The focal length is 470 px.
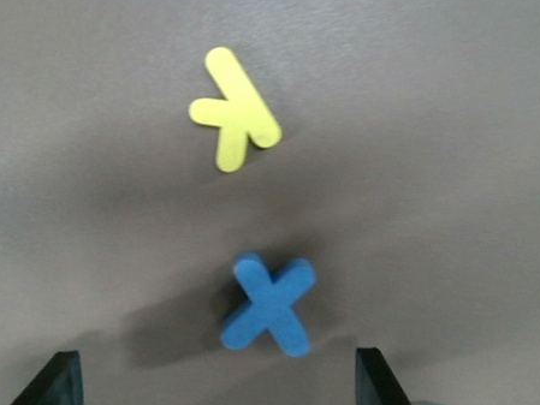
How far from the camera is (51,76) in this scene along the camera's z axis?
14.2 centimetres

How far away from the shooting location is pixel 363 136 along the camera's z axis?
5.82 inches

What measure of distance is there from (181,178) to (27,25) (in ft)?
0.220

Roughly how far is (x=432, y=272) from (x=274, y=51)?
0.089 meters

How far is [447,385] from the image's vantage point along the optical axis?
0.166 m

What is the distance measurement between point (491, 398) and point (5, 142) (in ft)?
0.612

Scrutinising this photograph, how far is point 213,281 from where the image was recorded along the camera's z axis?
157 mm

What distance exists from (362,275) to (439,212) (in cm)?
3.2

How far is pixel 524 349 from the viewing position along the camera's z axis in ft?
0.537

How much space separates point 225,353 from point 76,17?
121mm

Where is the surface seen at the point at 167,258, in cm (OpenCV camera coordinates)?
(-3.4, 1.9, 15.5)

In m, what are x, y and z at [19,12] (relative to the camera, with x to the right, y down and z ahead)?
(-0.077, -0.059, 0.138)

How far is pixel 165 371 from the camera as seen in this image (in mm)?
163

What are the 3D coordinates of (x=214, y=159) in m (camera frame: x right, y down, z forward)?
(-0.018, -0.014, 0.149)

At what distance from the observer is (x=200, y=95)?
14.4 centimetres

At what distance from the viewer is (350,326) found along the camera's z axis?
6.34 inches

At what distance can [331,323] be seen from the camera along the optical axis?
0.529ft

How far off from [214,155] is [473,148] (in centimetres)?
8.2
